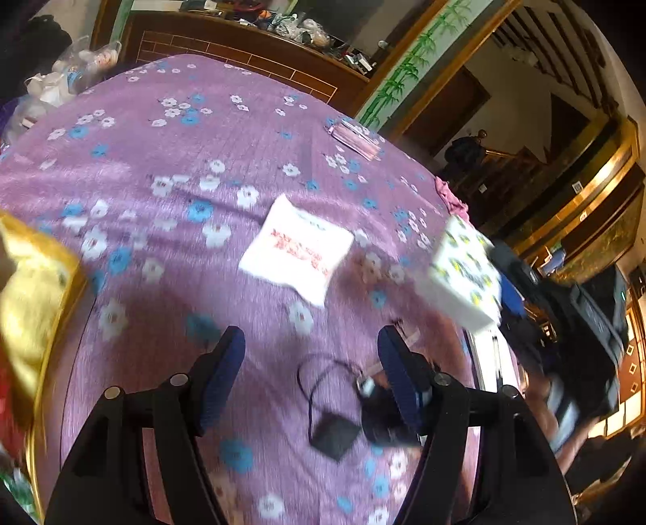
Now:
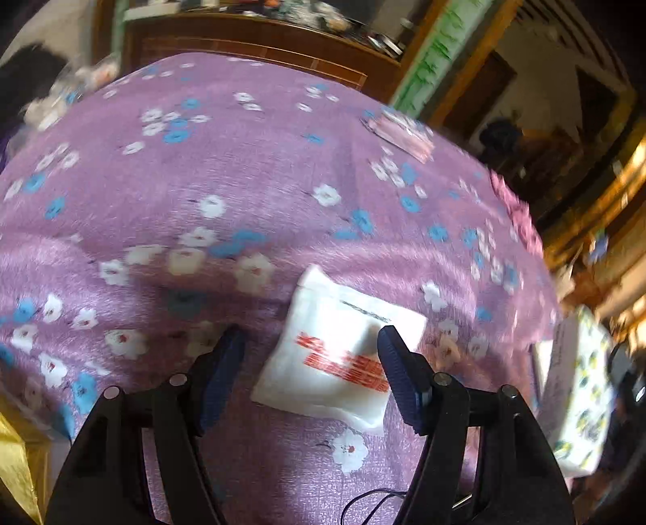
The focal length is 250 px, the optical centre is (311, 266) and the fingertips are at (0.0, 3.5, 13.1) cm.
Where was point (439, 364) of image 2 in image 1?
[366, 278]
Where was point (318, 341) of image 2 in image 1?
[282, 234]
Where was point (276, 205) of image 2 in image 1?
[258, 171]
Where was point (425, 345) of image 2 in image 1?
[352, 262]
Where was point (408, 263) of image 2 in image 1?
[342, 210]
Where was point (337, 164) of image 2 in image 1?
[300, 153]
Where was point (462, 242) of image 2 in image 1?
[391, 215]
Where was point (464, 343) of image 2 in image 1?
[385, 270]
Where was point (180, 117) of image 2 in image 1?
[191, 107]
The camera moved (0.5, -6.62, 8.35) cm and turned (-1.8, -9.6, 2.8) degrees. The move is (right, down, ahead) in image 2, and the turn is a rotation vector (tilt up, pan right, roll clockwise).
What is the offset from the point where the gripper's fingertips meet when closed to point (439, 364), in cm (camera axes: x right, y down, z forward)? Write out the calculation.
Same point in image 1: (366, 278)
Lens distortion: too large to triangulate
Depth by eye ≈ 14.4 cm
Right of the camera ≈ 8.8 cm
Down from the camera ≈ 6.7 cm
Offset = (right, down, depth) - fingertips = (8.8, 6.7, 14.4) - (0.0, 3.5, 13.1) = (8.8, 3.2, 1.3) cm
Between the fingers? no
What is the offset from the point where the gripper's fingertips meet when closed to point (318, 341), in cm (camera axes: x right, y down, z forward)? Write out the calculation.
Same point in image 1: (282, 234)
Lens distortion: small
Without the rotation = (282, 234) rotated by (1.8, 9.6, -2.8) degrees = (322, 227)
Disparity in y = 227 - 341 = -114 px
Pixels from centre = 227 - 266 = -39 px
Depth = (focal length * move down - pixels from centre * move ahead) / disparity = (250 * (-6.62) - (-39) * 8.35) / (-114) = (-1655 - (-325.65)) / (-114) = -1329.35 / (-114) = 11.7 cm
Right of the camera = (x - centre x) * depth / focal length = (318 - 311) * 11.7 / 250 = 0.3 cm
Down from the camera = (y - centre y) * depth / focal length = (341 - 266) * 11.7 / 250 = 3.5 cm
Offset = (right, down, depth) - fingertips = (0.3, 3.5, 11.7) - (0.0, 3.5, 13.1) = (0.3, 0.0, -1.4) cm
Between the fingers? yes
